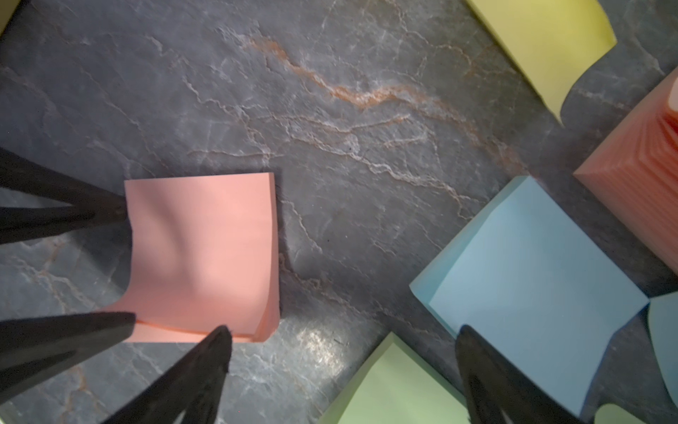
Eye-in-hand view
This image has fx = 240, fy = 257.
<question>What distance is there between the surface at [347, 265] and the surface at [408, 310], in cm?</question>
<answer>3.9 centimetres</answer>
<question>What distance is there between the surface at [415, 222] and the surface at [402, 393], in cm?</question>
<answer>7.9 centimetres</answer>
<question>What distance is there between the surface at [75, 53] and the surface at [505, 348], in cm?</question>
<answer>26.8 centimetres</answer>
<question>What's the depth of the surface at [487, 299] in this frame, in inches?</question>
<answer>4.2 inches</answer>
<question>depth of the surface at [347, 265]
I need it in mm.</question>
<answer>128 millimetres</answer>
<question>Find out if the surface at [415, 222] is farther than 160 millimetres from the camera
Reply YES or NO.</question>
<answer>NO</answer>
